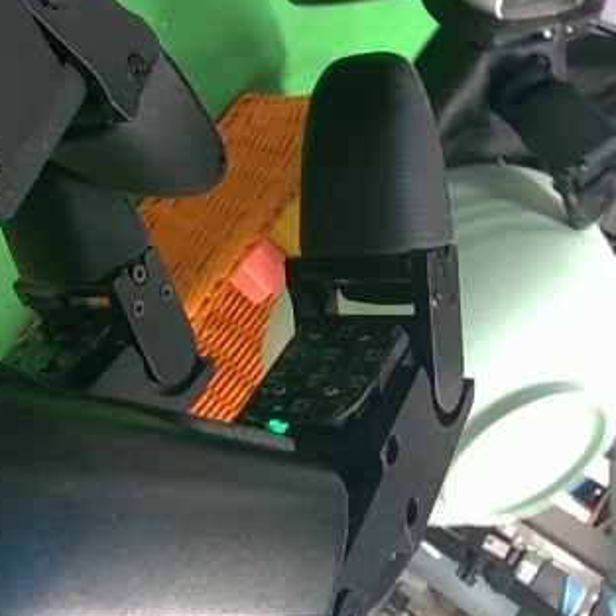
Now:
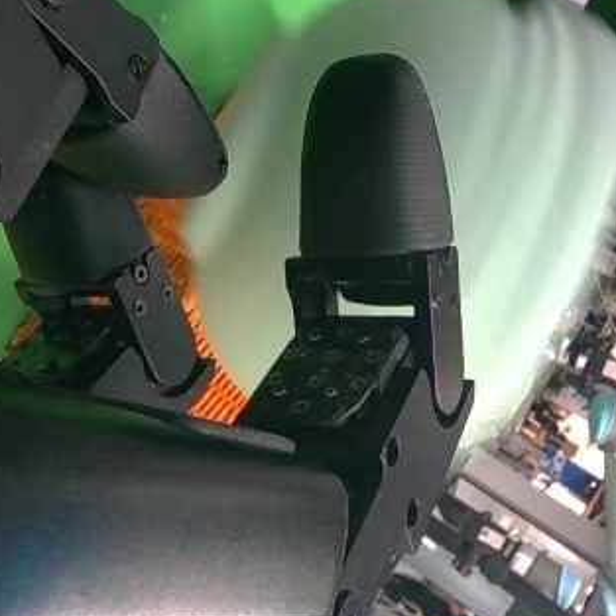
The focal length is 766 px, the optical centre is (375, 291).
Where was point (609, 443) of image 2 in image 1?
[613, 451]
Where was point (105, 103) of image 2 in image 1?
on the gripper
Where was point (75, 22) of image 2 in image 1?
on the gripper
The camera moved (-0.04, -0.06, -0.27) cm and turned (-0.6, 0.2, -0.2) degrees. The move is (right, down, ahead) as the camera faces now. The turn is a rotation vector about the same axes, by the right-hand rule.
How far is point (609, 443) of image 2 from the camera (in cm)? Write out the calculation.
Match in image 1: (613, 451)
Lens distortion: small
With the camera's turn undone = (613, 451) rotated by (0.6, -0.2, 0.2) degrees = (609, 443)
Parallax in x = 609 − 609 = 0 px, too small to triangulate
Depth by eye ≈ 159.2 cm
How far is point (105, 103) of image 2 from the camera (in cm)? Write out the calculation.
Match in image 1: it moves with the camera, so can't triangulate
Depth by eye ≈ 8.4 cm
